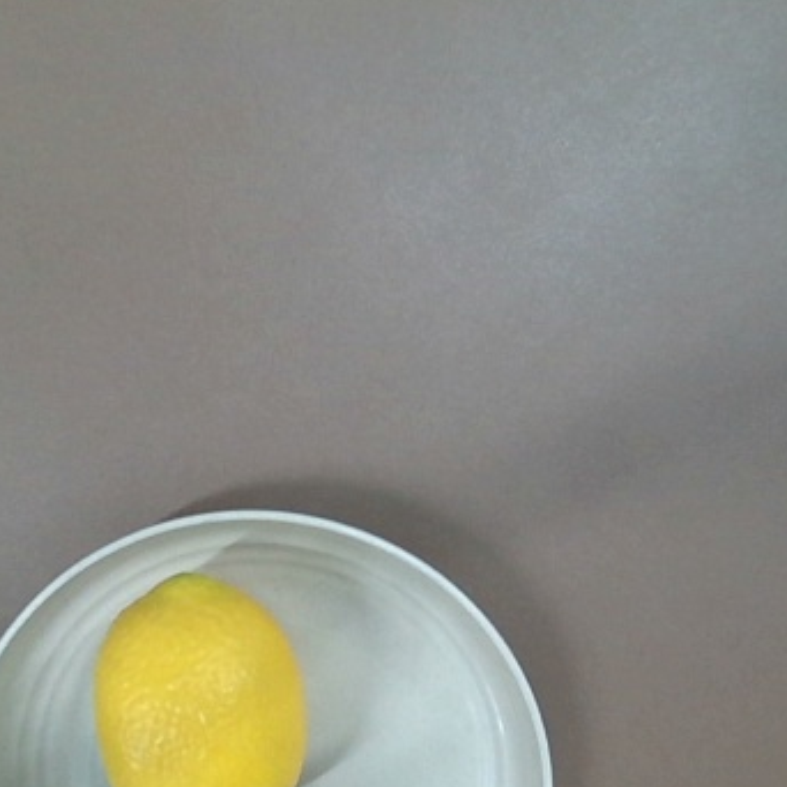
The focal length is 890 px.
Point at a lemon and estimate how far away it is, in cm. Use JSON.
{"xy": [196, 682], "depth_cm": 25.2}
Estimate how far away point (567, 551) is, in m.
0.31
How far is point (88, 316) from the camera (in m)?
0.30
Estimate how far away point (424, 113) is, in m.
0.29
